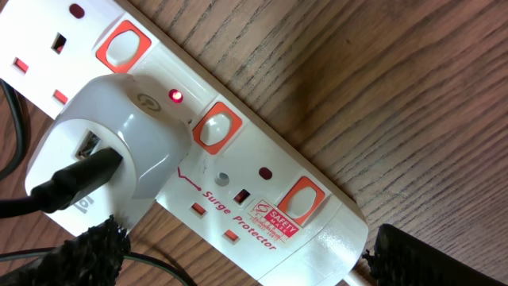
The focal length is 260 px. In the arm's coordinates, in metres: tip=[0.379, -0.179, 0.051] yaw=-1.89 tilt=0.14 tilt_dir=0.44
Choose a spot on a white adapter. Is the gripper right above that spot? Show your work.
White adapter: pixel (113, 117)
Going straight down, the gripper lands at: (258, 194)
Gap right in the image ~ -0.046 m
Gap up in the image ~ 0.043 m
Image right, in the arm's axes = (cos(yaw), sin(yaw)) = (cos(-1.89), sin(-1.89)) = (-0.314, -0.949)
Image up, in the arm's axes = (-sin(yaw), cos(yaw)) = (0.949, -0.314)
Move = gap right * image right + gap up * image up = -0.046 * (-0.314, -0.949) + 0.043 * (0.949, -0.314) = (0.055, 0.030) m
Goal = tip + move = (0.379, -0.179) + (0.055, 0.030) = (0.434, -0.149) m
Length of the move = sqrt(0.055**2 + 0.030**2) = 0.063 m
Lined up (within 0.02 m)? 0.063 >= 0.02, so no
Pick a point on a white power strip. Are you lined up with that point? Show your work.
White power strip: pixel (248, 193)
Going straight down, the gripper lands at: (258, 194)
Gap right in the image ~ -0.004 m
Gap up in the image ~ 0.000 m
Image right, in the arm's axes = (cos(yaw), sin(yaw)) = (cos(-1.89), sin(-1.89)) = (-0.314, -0.949)
Image up, in the arm's axes = (-sin(yaw), cos(yaw)) = (0.949, -0.314)
Move = gap right * image right + gap up * image up = -0.004 * (-0.314, -0.949) + 0.000 * (0.949, -0.314) = (0.001, 0.004) m
Goal = tip + move = (0.379, -0.179) + (0.001, 0.004) = (0.380, -0.175) m
Length of the move = sqrt(0.001**2 + 0.004**2) = 0.004 m
Lined up (within 0.02 m)? 0.004 < 0.02, so yes
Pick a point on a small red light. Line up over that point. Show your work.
Small red light: pixel (175, 94)
Going straight down, the gripper lands at: (258, 194)
Gap right in the image ~ -0.038 m
Gap up in the image ~ 0.047 m
Image right, in the arm's axes = (cos(yaw), sin(yaw)) = (cos(-1.89), sin(-1.89)) = (-0.314, -0.949)
Image up, in the arm's axes = (-sin(yaw), cos(yaw)) = (0.949, -0.314)
Move = gap right * image right + gap up * image up = -0.038 * (-0.314, -0.949) + 0.047 * (0.949, -0.314) = (0.057, 0.021) m
Goal = tip + move = (0.379, -0.179) + (0.057, 0.021) = (0.436, -0.158) m
Length of the move = sqrt(0.057**2 + 0.021**2) = 0.061 m
Lined up before the move (within 0.02 m)? 0.061 >= 0.02, so no
